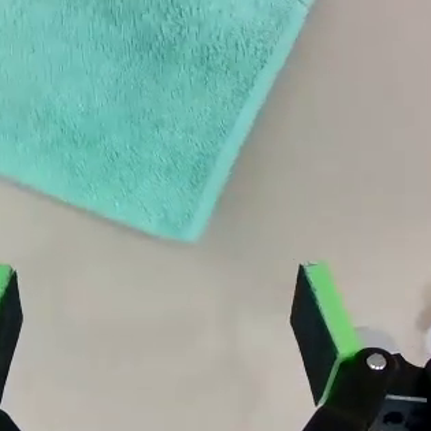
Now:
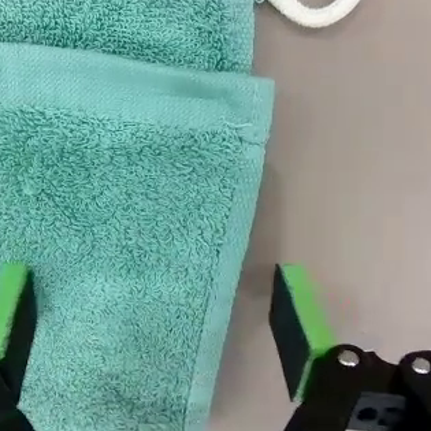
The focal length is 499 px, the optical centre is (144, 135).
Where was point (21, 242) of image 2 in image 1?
[136, 20]
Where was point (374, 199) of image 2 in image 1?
[359, 67]
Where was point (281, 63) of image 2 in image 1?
out of view
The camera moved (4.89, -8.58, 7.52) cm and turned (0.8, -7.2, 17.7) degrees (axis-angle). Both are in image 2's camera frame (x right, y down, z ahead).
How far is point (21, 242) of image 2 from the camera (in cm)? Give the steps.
Match in image 1: (136, 20)
Lens distortion: too large to triangulate
Depth by eye: about 15.4 cm
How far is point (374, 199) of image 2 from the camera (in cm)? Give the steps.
Match in image 1: (359, 67)
Lens distortion: too large to triangulate
Depth by eye: about 14.3 cm
